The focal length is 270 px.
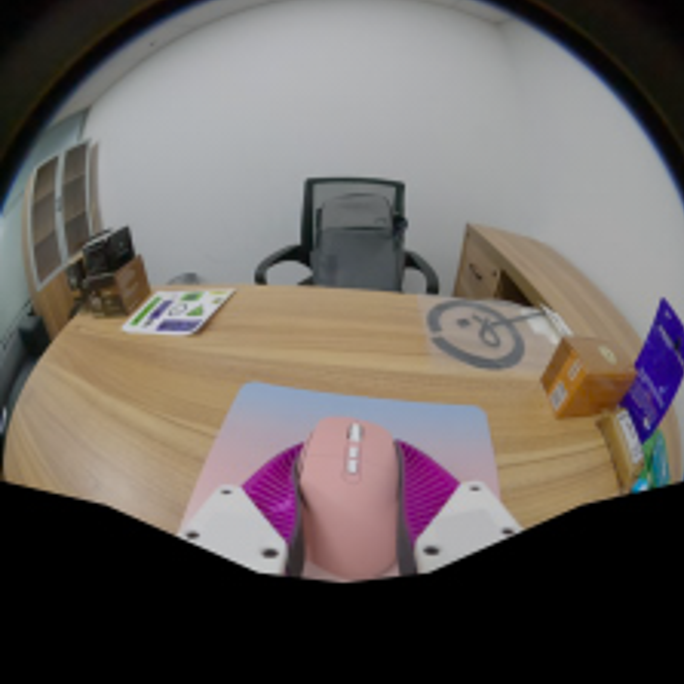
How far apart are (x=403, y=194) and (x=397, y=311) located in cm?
81.1

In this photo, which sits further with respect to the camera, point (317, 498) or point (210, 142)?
point (210, 142)

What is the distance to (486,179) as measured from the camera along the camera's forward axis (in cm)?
112.2

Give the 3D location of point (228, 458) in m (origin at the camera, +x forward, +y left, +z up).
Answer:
(0.210, 0.102, -0.105)

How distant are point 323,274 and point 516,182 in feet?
4.18

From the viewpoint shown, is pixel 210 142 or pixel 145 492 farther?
pixel 210 142

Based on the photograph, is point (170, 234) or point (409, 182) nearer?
point (409, 182)

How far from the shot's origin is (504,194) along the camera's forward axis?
3.757 feet

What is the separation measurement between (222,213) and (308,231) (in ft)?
2.61

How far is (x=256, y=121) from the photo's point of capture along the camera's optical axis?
1.05 m

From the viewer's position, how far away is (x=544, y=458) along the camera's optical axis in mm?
195

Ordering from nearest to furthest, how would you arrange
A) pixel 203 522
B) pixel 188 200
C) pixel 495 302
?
pixel 203 522
pixel 495 302
pixel 188 200

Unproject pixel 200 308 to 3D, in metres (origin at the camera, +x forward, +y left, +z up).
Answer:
(0.413, 0.242, 0.057)

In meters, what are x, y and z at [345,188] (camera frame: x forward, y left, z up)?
(1.003, -0.012, 0.647)

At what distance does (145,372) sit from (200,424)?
0.465 ft

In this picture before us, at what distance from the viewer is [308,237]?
41.70 inches

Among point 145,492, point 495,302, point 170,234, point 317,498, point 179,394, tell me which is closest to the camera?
point 317,498

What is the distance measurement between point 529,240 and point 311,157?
118.2 centimetres

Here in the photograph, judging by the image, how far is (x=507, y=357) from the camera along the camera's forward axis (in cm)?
31.9

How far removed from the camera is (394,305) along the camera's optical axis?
42.3 cm

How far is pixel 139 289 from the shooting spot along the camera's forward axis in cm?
43.0

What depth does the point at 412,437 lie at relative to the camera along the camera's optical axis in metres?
0.23

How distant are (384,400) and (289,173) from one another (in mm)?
1447
